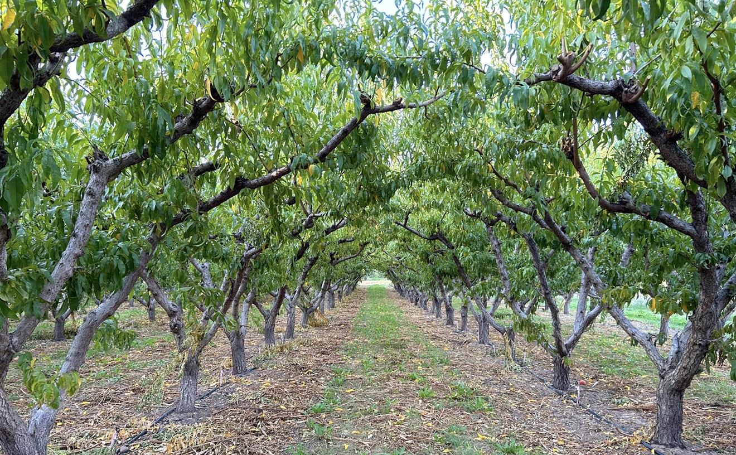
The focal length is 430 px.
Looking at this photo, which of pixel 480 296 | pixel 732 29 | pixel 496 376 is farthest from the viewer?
pixel 480 296

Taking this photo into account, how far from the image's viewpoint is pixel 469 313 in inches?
982

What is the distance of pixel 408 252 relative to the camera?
15992 millimetres

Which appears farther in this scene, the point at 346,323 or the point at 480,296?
the point at 346,323

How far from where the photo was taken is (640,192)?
12.7ft

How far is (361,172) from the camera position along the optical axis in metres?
4.56

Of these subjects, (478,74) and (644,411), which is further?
(644,411)

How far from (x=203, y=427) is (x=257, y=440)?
0.80 metres

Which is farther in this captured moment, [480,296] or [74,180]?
[480,296]

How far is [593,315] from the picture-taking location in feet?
22.4

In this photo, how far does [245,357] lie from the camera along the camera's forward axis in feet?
33.9

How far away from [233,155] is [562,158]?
2.87m

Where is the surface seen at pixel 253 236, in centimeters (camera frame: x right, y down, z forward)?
(-140, 11, 531)

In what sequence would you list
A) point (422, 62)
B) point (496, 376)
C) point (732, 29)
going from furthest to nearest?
point (496, 376) > point (422, 62) > point (732, 29)

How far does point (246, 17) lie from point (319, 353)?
10.0 meters

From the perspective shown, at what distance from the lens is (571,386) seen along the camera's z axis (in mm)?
7840

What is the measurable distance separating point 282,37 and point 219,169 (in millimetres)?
1349

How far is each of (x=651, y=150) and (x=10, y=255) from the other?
15.7 feet

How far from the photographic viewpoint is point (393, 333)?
15281 mm

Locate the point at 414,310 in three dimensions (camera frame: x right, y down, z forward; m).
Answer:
(3.00, 5.34, 28.00)

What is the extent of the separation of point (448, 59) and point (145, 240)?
242 cm

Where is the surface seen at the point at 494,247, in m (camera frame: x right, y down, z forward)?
(2.41, 0.38, 8.29)

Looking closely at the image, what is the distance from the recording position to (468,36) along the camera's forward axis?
10.4ft
